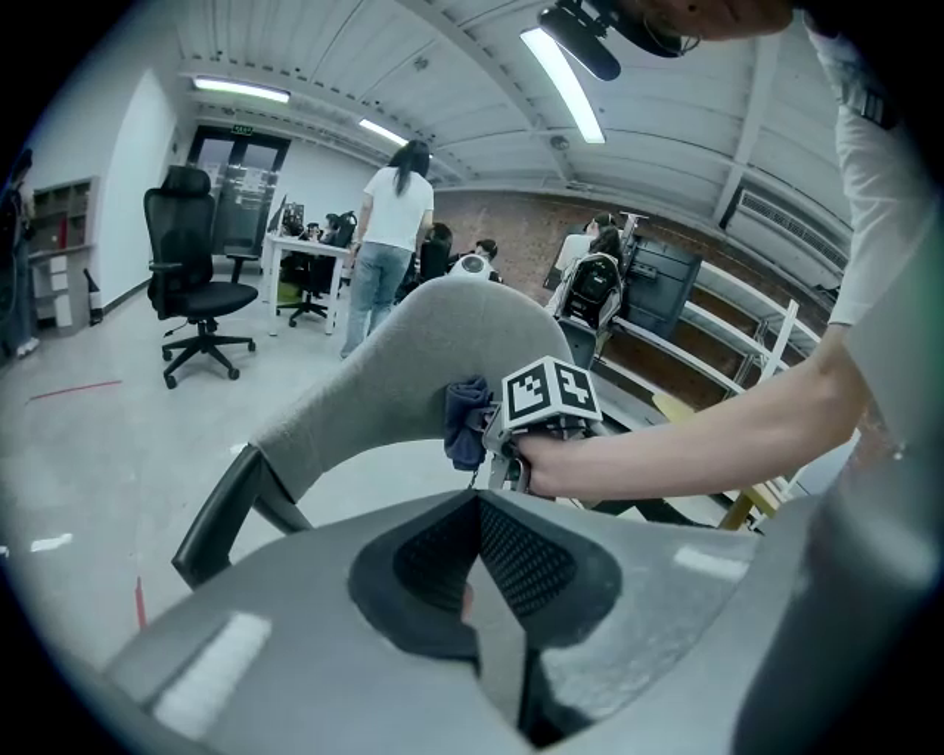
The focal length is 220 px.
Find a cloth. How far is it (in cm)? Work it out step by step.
Position in the image: (463, 447)
Opposite edges: (466, 381), (466, 471)
Size in the image = 471 - 381 = 90 px
Physical size ~ 14.7 cm
Depth = focal length * physical size / size in the image = 220 * 14.7 / 90 = 35.9 cm
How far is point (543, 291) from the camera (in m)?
2.914
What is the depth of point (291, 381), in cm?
107.4
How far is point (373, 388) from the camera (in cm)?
26.8
